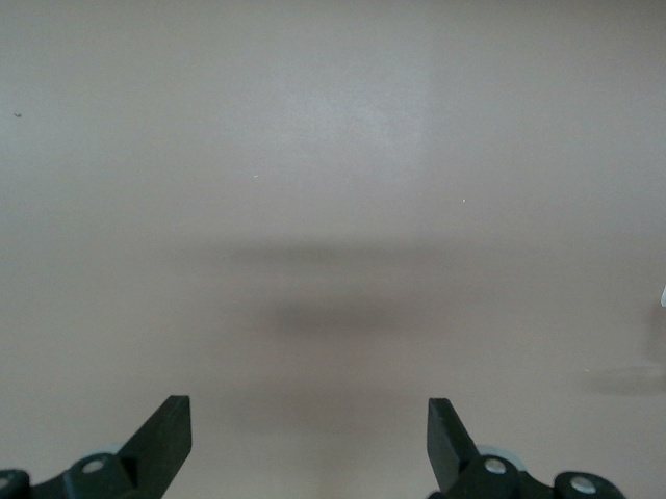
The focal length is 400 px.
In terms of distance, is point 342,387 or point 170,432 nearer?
point 170,432

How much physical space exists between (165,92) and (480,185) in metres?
0.419

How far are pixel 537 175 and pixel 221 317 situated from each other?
46.5 cm

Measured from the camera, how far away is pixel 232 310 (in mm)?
560

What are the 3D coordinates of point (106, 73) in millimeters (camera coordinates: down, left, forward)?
(-228, 289, 502)

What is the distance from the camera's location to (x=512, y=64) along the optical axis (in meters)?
0.495

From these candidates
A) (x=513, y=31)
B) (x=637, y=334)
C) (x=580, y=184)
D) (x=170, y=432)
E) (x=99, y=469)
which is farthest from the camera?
(x=637, y=334)

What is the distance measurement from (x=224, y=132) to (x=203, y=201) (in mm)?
93

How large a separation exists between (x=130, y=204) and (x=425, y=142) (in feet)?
1.295

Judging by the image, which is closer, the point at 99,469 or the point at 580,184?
the point at 99,469

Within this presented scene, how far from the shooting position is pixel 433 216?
1.745 feet

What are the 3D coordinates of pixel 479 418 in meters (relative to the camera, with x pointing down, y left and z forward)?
(0.241, -0.209, 0.586)

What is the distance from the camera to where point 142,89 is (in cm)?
50.6

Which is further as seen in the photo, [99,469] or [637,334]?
[637,334]

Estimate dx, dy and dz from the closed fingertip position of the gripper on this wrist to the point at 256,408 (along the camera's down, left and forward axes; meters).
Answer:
(0.163, 0.106, 0.423)

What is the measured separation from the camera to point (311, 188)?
1.729 ft

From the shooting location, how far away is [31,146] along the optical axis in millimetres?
520

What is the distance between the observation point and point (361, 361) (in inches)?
22.51

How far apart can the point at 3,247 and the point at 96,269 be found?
5.04 inches

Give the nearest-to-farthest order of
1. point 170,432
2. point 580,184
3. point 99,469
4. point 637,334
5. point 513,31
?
1. point 99,469
2. point 170,432
3. point 513,31
4. point 580,184
5. point 637,334

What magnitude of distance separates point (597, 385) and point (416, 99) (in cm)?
47.7

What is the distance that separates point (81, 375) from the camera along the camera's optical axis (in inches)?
22.91

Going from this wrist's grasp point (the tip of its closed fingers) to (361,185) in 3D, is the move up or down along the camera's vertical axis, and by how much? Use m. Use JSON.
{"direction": "up", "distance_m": 0.151}

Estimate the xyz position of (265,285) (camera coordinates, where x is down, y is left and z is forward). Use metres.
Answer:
(0.043, 0.096, 0.552)

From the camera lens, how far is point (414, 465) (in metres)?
0.602

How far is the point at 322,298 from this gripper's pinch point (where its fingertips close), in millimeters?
391

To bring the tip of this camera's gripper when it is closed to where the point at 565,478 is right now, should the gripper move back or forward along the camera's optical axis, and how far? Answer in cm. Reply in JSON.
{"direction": "back", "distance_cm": 6.7}
